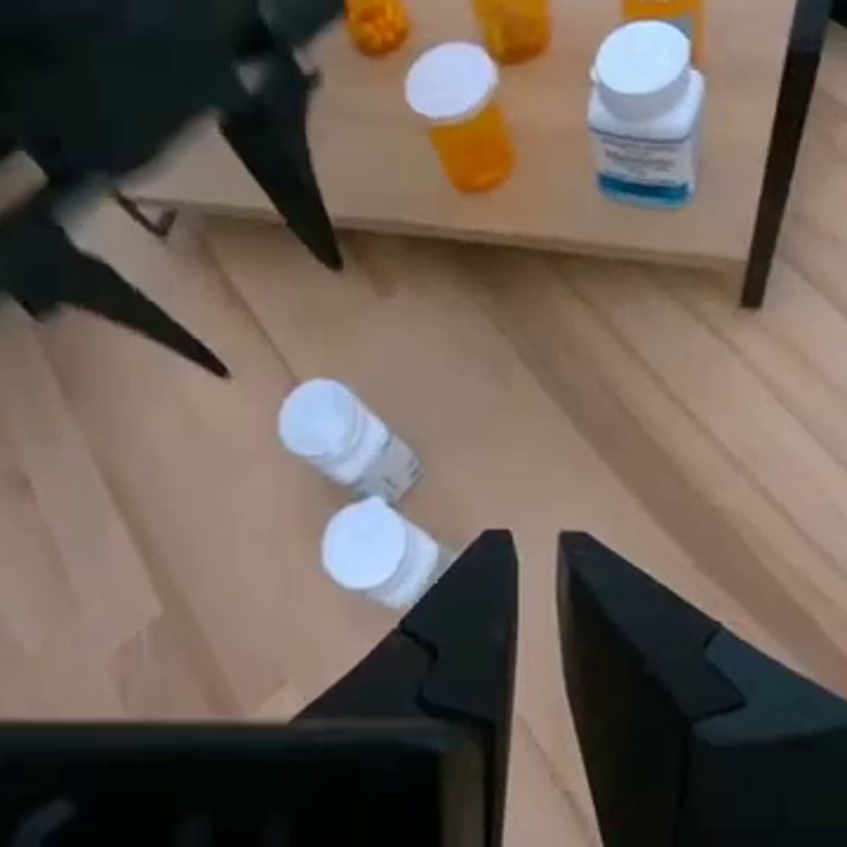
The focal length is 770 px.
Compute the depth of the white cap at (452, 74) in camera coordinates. Approximately 37.0 cm
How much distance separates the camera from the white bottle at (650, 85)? Approximately 31.8 cm
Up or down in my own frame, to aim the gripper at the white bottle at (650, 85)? Up
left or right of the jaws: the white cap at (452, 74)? Left
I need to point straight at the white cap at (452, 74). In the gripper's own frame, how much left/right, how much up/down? Left: 1.8 cm, then up: 8.6 cm
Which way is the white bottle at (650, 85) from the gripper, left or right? Right
